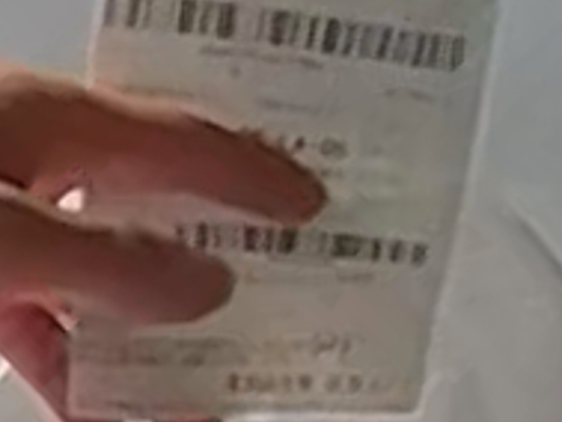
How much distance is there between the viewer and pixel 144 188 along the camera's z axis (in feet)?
1.501

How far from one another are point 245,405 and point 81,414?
3.9 centimetres

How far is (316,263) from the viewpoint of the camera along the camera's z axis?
488 mm

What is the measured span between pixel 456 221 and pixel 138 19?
3.86 inches

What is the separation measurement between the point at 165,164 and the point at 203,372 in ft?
0.166

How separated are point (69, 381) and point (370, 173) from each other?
0.089m

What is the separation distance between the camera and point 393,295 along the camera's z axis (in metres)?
0.496

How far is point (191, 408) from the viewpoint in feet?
1.530

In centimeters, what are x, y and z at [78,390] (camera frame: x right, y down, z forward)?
(-4.8, 4.2, 46.5)

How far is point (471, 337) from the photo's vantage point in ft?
1.634

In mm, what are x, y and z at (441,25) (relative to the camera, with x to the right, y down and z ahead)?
(40, -46, 479)

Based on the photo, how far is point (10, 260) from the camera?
39.2 cm

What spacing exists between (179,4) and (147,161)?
3.8 cm

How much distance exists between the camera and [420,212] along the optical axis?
490mm

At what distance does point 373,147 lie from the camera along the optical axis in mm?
481

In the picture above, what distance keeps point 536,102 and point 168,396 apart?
31.1 cm

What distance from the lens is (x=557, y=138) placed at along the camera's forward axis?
733mm

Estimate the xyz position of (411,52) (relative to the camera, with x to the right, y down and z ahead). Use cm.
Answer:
(3.2, -3.9, 47.7)
